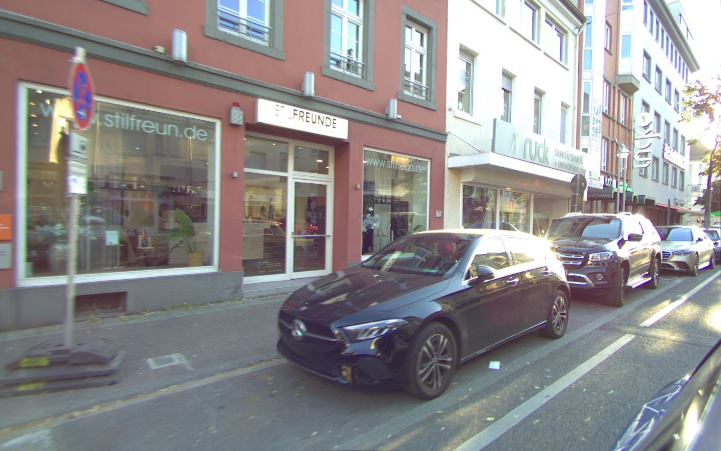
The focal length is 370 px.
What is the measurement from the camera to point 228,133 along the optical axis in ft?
21.0

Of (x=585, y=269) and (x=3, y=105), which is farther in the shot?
(x=585, y=269)

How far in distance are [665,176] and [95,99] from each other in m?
35.1

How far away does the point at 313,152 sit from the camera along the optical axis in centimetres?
937

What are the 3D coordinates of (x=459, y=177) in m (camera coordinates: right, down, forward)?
(3.01, -1.20, 10.78)

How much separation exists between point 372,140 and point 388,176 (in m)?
1.91

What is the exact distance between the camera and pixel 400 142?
9.14 m

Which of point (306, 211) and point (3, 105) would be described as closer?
point (3, 105)

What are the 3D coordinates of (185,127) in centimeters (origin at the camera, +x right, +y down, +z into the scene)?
(-311, -165, 681)

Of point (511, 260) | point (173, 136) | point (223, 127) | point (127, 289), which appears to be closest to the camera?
point (511, 260)

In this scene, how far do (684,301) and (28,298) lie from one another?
10799mm

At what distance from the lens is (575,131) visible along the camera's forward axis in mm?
16323

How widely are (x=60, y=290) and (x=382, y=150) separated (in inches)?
256

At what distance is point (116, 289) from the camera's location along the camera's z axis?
5.32 m

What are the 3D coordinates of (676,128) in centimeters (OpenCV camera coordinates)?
(2587, -715, 3003)

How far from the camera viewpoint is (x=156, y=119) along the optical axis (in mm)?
6277

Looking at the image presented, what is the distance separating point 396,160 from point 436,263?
5.37m

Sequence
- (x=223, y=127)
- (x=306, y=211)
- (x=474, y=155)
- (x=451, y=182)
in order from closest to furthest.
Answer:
(x=223, y=127) < (x=474, y=155) < (x=451, y=182) < (x=306, y=211)

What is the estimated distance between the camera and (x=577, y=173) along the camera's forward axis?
43.7 feet

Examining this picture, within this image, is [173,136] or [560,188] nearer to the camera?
[173,136]

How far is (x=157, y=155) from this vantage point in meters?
9.92

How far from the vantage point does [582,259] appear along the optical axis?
22.8 feet

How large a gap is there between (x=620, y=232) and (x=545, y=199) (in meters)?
9.95
